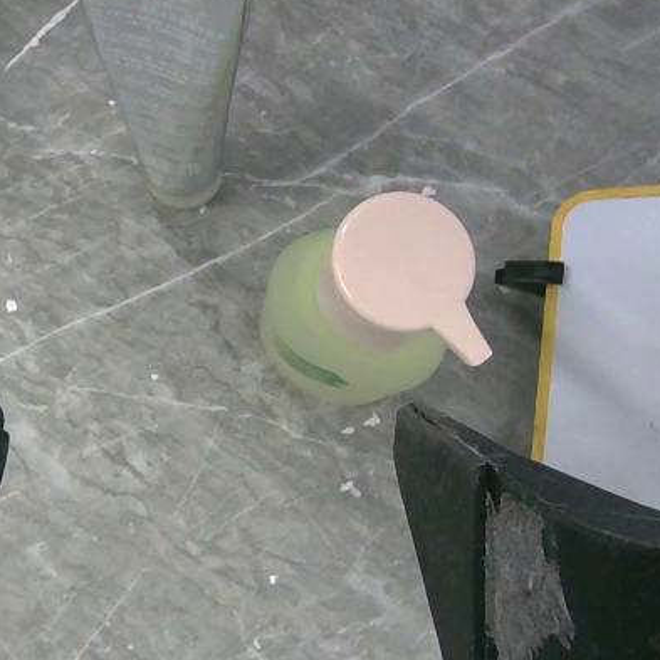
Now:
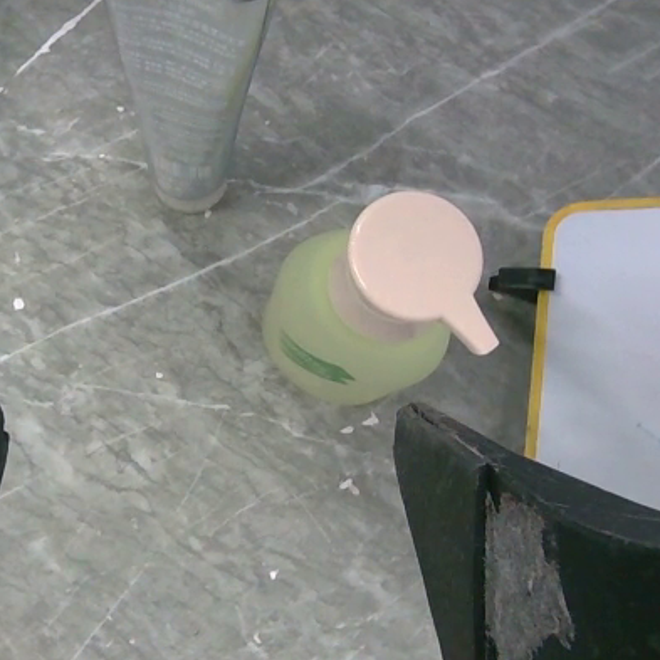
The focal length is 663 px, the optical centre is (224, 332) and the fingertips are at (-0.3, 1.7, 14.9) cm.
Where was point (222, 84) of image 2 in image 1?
[205, 80]
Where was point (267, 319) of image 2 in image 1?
[263, 319]
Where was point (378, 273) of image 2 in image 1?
[363, 282]
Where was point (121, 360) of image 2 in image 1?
[116, 361]
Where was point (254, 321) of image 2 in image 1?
[251, 320]
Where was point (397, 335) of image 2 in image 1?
[387, 342]
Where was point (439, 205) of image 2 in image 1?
[429, 208]
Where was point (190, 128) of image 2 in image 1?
[176, 124]
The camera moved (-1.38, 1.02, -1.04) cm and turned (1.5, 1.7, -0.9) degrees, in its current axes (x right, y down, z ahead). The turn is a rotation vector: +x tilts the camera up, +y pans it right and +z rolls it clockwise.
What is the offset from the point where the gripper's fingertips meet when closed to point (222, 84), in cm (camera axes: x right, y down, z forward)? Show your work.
Same point in image 1: (205, 80)
Lens distortion: small
With the camera's turn undone = (205, 80) rotated by (-1.5, -1.7, 0.9) degrees = (189, 99)
Parallax in x = 189 − 222 = -33 px
Pixels from centre = 189 − 224 = -35 px
Depth = (focal length × move right − pixels from centre × move ahead) / parallax = (663 × (-1.38) − (-35) × (-1.04)) / (-33) = (-914.94 − 36.4) / (-33) = -951.34 / (-33) = 28.8 cm
Right of the camera = (x − centre x) × depth / focal length = (222 − 224) × 28.8 / 663 = -0.1 cm
Down from the camera = (y − centre y) × depth / focal length = (84 − 332) × 28.8 / 663 = -10.8 cm
Offset = (right, down, depth) − fingertips = (-0.1, -10.8, 28.8) − (-0.3, 1.7, 14.9) = (0.2, -12.5, 13.9) cm
Is that point where the fingertips would close? no
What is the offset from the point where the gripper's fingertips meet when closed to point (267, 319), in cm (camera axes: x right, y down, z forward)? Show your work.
Same point in image 1: (263, 319)
Lens distortion: small
With the camera's turn undone = (263, 319) rotated by (-1.5, -1.7, 0.9) degrees = (243, 337)
Parallax in x = 243 − 267 = -24 px
Pixels from centre = 243 − 224 = 19 px
Depth = (focal length × move right − pixels from centre × move ahead) / parallax = (663 × (-1.38) − 19 × (-1.04)) / (-24) = (-914.94 − (-19.76)) / (-24) = -895.18 / (-24) = 37.3 cm
Right of the camera = (x − centre x) × depth / focal length = (267 − 224) × 37.3 / 663 = 2.4 cm
Down from the camera = (y − centre y) × depth / focal length = (319 − 332) × 37.3 / 663 = -0.7 cm
Offset = (right, down, depth) − fingertips = (2.4, -0.7, 37.3) − (-0.3, 1.7, 14.9) = (2.7, -2.4, 22.4) cm
Is that point where the fingertips would close? no
